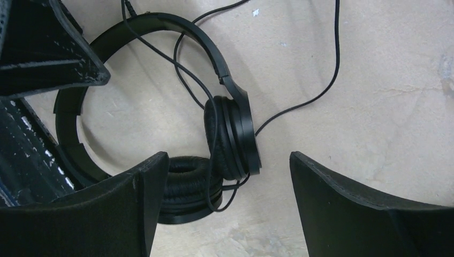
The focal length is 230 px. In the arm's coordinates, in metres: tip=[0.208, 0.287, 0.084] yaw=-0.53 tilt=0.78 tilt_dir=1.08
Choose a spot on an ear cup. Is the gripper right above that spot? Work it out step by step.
Ear cup: pixel (222, 153)
Spot straight below the gripper: (229, 152)
Error right in the picture ≈ -0.005 m
Error up in the picture ≈ -0.002 m
Picture right, in the arm's axes = (cos(yaw), sin(yaw)) = (cos(-0.53), sin(-0.53)) = (0.863, -0.506)
Picture up, in the arm's axes = (-sin(yaw), cos(yaw)) = (0.506, 0.863)
Move = error right × picture right + error up × picture up = -0.005 × (0.863, -0.506) + (-0.002) × (0.506, 0.863) = (-0.005, 0.001) m
Goal = tip + move = (0.208, 0.287) + (-0.005, 0.001) = (0.203, 0.288) m
Distance to move = √((-0.005)² + 0.001²) = 0.005 m
Lined up (within 0.02 m)? 0.005 < 0.02, so yes
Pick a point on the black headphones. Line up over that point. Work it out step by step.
Black headphones: pixel (184, 208)
Spot straight below the gripper: (229, 152)
Error right in the picture ≈ -0.033 m
Error up in the picture ≈ -0.043 m
Picture right, in the arm's axes = (cos(yaw), sin(yaw)) = (cos(-0.53), sin(-0.53)) = (0.863, -0.506)
Picture up, in the arm's axes = (-sin(yaw), cos(yaw)) = (0.506, 0.863)
Move = error right × picture right + error up × picture up = -0.033 × (0.863, -0.506) + (-0.043) × (0.506, 0.863) = (-0.050, -0.020) m
Goal = tip + move = (0.208, 0.287) + (-0.050, -0.020) = (0.158, 0.267) m
Distance to move = √((-0.050)² + (-0.020)²) = 0.054 m
Lined up before the move (within 0.02 m)? 0.054 ≥ 0.02, so no
